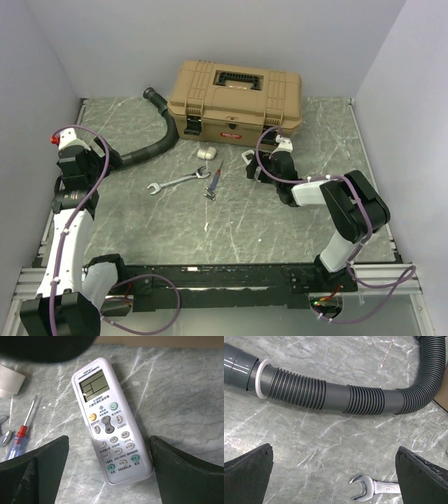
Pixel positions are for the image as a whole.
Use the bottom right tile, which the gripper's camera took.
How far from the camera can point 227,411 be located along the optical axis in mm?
299

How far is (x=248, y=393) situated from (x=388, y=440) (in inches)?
9.63

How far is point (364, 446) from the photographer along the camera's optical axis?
356 millimetres

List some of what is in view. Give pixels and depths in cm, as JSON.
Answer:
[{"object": "dark grey corrugated hose", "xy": [356, 396], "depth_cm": 32.0}]

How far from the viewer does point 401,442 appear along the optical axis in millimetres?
381

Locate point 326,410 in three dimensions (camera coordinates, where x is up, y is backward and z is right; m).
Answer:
(0.015, -0.320, -0.014)

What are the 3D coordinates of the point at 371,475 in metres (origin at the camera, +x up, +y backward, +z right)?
(-0.094, -0.349, 0.060)

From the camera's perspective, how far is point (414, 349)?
436mm

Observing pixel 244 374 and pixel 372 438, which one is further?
pixel 372 438

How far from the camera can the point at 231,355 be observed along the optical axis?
26.8cm

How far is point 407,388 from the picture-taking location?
371 mm

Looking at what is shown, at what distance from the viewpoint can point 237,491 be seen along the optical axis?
0.099 meters

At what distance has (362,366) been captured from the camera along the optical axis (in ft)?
1.268

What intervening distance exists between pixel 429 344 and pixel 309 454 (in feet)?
1.026

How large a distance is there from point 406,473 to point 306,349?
29.4cm

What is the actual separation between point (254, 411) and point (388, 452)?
0.232 meters

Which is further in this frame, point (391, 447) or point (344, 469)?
point (391, 447)
